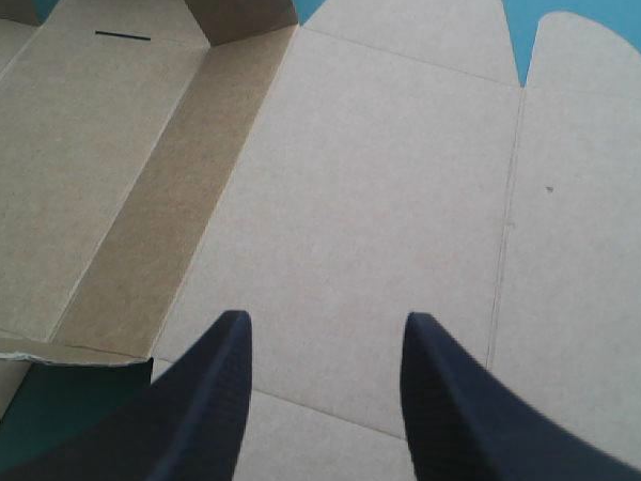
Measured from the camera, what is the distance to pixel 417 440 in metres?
0.108

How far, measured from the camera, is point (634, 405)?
0.964ft

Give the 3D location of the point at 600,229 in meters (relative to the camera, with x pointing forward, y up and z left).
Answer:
(0.345, 0.008, -0.182)

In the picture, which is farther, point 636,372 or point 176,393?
point 636,372

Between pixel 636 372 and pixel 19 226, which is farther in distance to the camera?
pixel 19 226

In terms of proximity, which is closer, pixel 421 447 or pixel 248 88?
pixel 421 447

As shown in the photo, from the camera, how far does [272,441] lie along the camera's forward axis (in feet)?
0.982

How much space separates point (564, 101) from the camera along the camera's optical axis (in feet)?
1.304

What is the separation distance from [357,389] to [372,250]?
0.091 meters

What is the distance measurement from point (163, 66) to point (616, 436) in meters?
0.427

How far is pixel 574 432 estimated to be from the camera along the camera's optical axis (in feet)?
0.952

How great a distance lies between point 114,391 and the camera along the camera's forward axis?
1.058ft

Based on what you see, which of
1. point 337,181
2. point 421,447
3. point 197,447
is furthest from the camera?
point 337,181

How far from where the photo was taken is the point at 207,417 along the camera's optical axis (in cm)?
8.4

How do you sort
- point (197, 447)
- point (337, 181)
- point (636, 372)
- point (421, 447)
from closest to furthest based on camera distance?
point (197, 447) < point (421, 447) < point (636, 372) < point (337, 181)

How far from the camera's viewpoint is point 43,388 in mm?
329

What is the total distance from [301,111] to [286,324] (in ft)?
0.585

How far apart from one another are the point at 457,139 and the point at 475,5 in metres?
0.151

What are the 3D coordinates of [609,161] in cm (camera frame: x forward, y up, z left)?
(36.8, 5.5, -20.1)

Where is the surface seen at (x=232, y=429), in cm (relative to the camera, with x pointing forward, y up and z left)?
(10.4, -3.6, 1.7)

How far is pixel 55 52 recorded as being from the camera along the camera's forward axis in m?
0.483

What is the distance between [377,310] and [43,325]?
21.7cm

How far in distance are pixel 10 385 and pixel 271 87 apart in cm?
28.2
